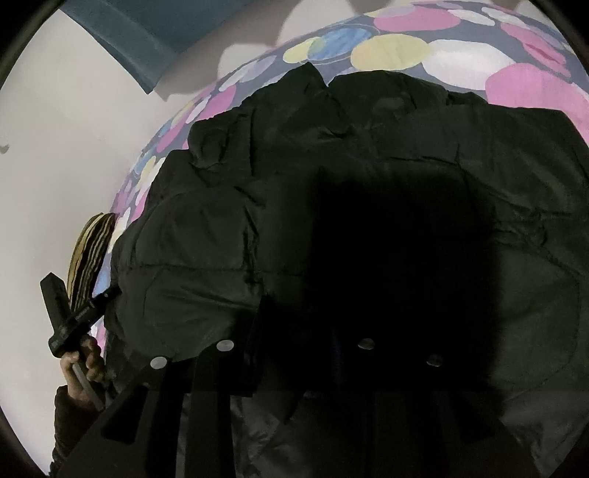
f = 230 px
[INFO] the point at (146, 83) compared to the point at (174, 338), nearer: The point at (174, 338).
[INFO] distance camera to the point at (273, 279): 11.0 centimetres.
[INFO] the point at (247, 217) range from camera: 12.7 centimetres.
